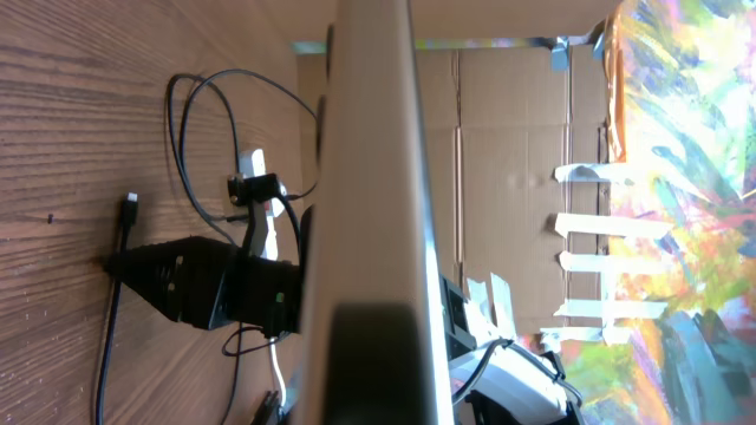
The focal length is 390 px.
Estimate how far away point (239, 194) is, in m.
0.335
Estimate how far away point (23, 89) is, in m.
0.243
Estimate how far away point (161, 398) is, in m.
0.377
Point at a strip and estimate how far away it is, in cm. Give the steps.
Pixel: (573, 223)
Edges: (555, 224), (667, 232)
Apparent span = √((667 − 555)² + (232 − 224)²) = 112 px
Real span ≈ 33.3 cm
Distance from the camera = focal length × real span ÷ apparent span = 390 × 33.3 ÷ 112 = 116.0 cm
